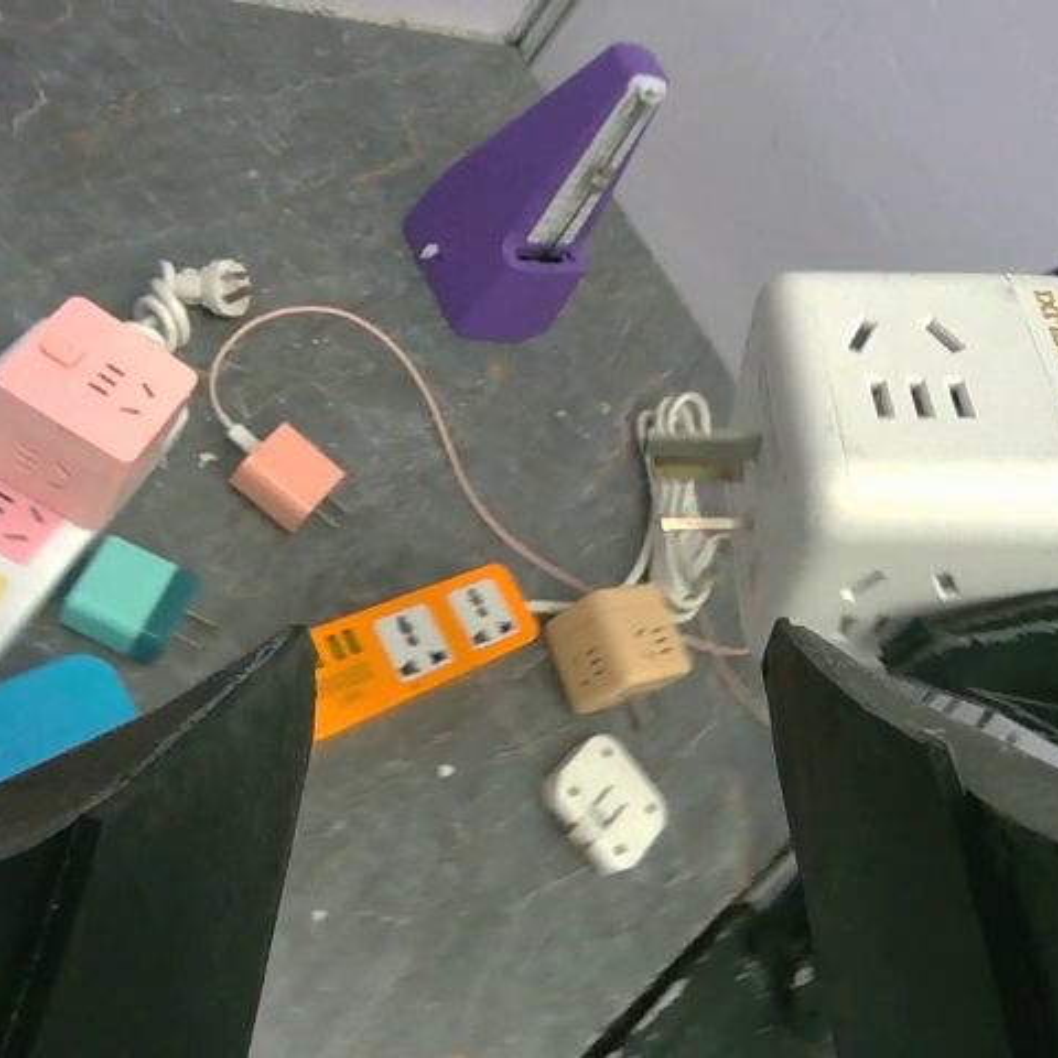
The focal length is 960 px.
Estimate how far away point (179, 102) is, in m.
0.606
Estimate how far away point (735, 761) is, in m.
0.618
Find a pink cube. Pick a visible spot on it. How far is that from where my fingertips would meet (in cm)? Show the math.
Where the fingertips would meet: at (542, 651), depth ≈ 14.9 cm
Pink cube: at (89, 391), depth ≈ 37.2 cm
Ahead = object depth - fingertip depth = 37.2 - 14.9 = 22.3 cm
Right of the fingertips ≈ -18.0 cm
Down from the fingertips ≈ -7.4 cm
Straight-line distance = sqrt(ahead^2 + right^2 + down^2) = sqrt(22.3^2 + (-18.0)^2 + (-7.4)^2) = 29.6 cm
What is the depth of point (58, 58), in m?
0.564
